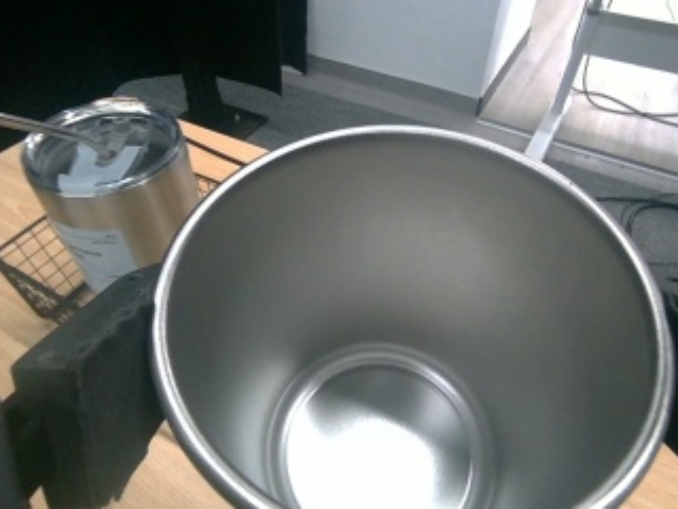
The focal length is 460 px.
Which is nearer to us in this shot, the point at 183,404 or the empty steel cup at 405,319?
The closer one is the point at 183,404.
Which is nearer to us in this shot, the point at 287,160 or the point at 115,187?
The closer one is the point at 287,160.
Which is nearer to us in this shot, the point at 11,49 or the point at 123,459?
The closer one is the point at 123,459.
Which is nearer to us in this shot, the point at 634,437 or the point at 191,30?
The closer one is the point at 634,437.
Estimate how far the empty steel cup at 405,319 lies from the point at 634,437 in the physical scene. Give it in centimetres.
6.1 cm
